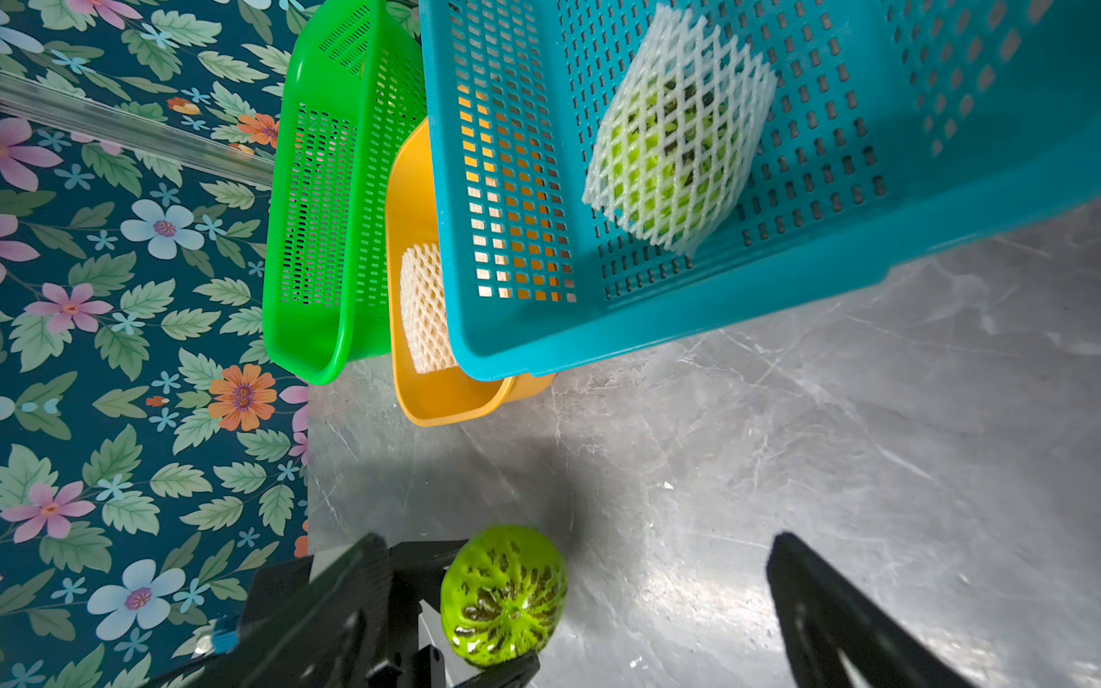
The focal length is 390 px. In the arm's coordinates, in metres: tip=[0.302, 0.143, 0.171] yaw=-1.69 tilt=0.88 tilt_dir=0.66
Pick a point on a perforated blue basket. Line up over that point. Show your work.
Perforated blue basket: at (930, 139)
Going straight down, the gripper lands at: (757, 460)
Offset right in the image ≈ 0.081 m
Offset up in the image ≈ 0.139 m
Image right, in the arm's axes = (cos(yaw), sin(yaw)) = (cos(-1.69), sin(-1.69)) = (-0.119, -0.993)
Image up, in the arm's axes = (-sin(yaw), cos(yaw)) = (0.993, -0.119)
Move = offset right · image right + offset up · image up = 0.081 · (-0.119, -0.993) + 0.139 · (0.993, -0.119) = (0.128, -0.097) m
New position = tip + move = (0.302, 0.143) + (0.128, -0.097) = (0.430, 0.046) m
Distance to move = √(0.128² + (-0.097)²) = 0.161 m
Already lined up (within 0.02 m)? 0.161 ≥ 0.02, so no
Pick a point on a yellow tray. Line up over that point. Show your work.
Yellow tray: at (445, 397)
Going straight down, the gripper lands at: (757, 460)
Offset right in the image ≈ -0.251 m
Offset up in the image ≈ 0.026 m
Image right, in the arm's axes = (cos(yaw), sin(yaw)) = (cos(-1.69), sin(-1.69)) = (-0.119, -0.993)
Image up, in the arm's axes = (-sin(yaw), cos(yaw)) = (0.993, -0.119)
Move = offset right · image right + offset up · image up = -0.251 · (-0.119, -0.993) + 0.026 · (0.993, -0.119) = (0.056, 0.246) m
New position = tip + move = (0.302, 0.143) + (0.056, 0.246) = (0.358, 0.389) m
Distance to move = √(0.056² + 0.246²) = 0.252 m
Already lined up (within 0.02 m)? 0.252 ≥ 0.02, so no
